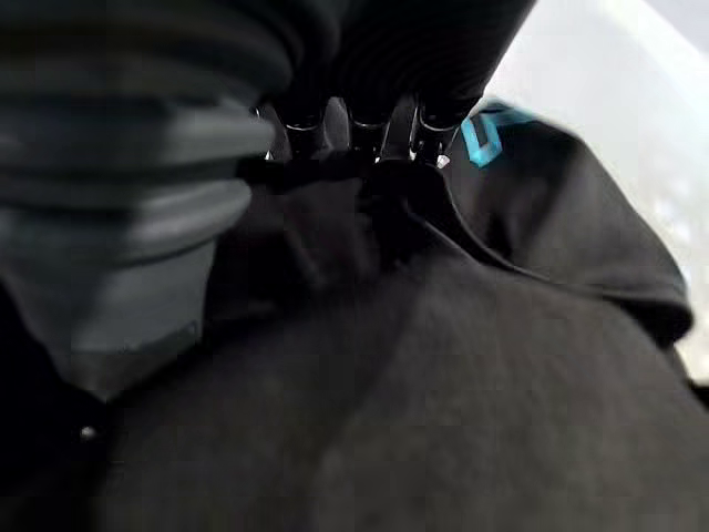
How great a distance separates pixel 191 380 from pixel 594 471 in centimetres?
7.6

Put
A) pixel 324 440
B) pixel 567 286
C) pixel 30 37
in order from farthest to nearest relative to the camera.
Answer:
pixel 567 286 → pixel 324 440 → pixel 30 37

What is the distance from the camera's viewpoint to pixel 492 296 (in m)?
0.093

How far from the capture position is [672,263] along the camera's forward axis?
14.3cm

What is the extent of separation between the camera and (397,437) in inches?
2.45

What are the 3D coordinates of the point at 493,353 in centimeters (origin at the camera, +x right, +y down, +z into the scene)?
(3.5, 1.6, 7.8)

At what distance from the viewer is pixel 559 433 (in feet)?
0.217

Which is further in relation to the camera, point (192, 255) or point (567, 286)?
point (567, 286)

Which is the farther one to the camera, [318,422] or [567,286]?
[567,286]

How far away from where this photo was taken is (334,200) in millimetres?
144

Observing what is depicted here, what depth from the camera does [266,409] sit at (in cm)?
6.4

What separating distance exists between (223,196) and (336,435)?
0.151ft

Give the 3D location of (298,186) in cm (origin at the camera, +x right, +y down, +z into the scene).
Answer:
(-1.6, -4.0, 14.5)

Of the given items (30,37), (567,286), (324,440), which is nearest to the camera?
(30,37)

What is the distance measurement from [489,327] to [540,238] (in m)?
0.087

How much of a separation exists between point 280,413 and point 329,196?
10.0 centimetres

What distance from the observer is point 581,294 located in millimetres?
123

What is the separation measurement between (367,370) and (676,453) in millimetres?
62

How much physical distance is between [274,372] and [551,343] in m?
0.066

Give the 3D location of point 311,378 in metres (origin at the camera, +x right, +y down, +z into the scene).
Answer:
(-0.005, 0.019, 0.069)

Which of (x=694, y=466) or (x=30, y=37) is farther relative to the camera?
(x=694, y=466)

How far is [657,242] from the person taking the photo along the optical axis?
14.9cm

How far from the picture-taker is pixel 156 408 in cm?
6.4
